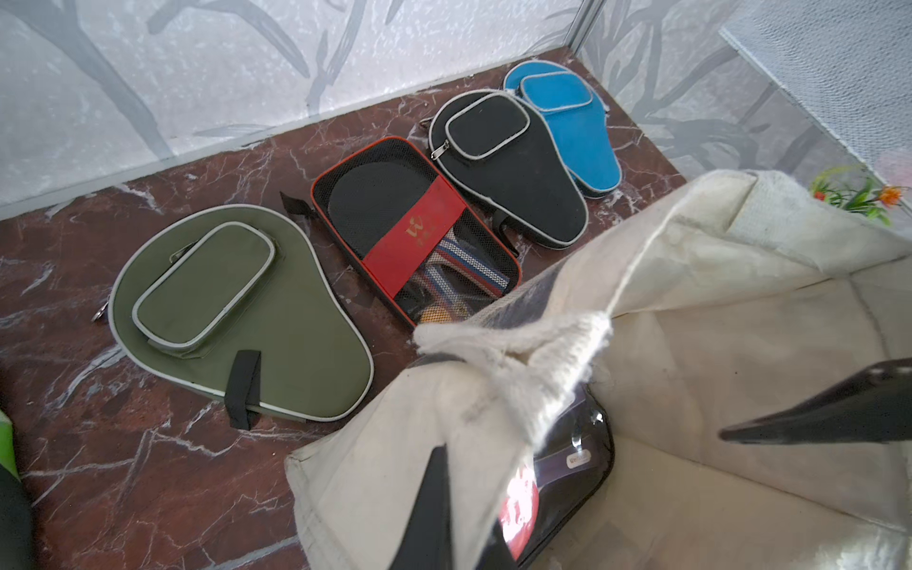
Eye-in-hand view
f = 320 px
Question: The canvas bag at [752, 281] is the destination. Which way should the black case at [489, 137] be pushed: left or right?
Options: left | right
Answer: right

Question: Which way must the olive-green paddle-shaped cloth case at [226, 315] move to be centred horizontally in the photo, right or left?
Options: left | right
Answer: right

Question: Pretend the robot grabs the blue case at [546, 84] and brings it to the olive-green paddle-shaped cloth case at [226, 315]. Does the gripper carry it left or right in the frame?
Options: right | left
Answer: left

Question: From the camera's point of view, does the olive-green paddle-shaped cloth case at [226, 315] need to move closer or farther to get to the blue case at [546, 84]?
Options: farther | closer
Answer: farther

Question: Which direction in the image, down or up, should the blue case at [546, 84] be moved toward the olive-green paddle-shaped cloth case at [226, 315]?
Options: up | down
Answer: down

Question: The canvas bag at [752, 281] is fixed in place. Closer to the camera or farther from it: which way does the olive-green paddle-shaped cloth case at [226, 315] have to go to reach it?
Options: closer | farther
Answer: closer

